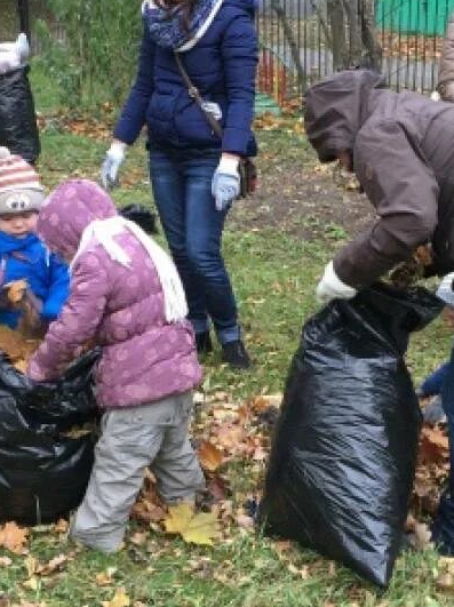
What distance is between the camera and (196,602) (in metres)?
3.03

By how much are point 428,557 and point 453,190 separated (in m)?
1.07

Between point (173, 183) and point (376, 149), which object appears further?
point (173, 183)

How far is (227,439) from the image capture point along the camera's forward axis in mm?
3919

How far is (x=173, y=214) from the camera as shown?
4.51m

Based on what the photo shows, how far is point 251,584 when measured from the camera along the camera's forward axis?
3.08 m

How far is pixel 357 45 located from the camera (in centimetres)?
970

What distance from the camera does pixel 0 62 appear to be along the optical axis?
10.9 feet

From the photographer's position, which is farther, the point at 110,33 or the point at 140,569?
the point at 110,33

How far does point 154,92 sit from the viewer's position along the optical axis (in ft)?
14.5

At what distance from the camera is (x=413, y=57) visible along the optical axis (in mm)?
11419

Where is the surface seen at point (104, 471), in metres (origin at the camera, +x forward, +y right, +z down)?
(3.18, -0.36, 0.49)

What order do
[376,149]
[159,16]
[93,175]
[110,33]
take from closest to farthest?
[376,149], [159,16], [93,175], [110,33]

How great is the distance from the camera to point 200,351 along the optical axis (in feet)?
15.6

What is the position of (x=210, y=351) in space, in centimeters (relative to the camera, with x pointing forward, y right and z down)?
(482, -7, 21)

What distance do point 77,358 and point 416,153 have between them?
1107mm

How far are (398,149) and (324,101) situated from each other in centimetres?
25

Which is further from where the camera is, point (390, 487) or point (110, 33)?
point (110, 33)

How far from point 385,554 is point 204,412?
132 cm

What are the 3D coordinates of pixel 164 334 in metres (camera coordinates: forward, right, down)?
(3.11, -0.18, 0.09)

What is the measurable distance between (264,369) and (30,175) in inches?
62.2

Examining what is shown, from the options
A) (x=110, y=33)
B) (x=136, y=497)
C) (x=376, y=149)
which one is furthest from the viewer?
(x=110, y=33)

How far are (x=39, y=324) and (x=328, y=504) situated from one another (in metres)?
1.16
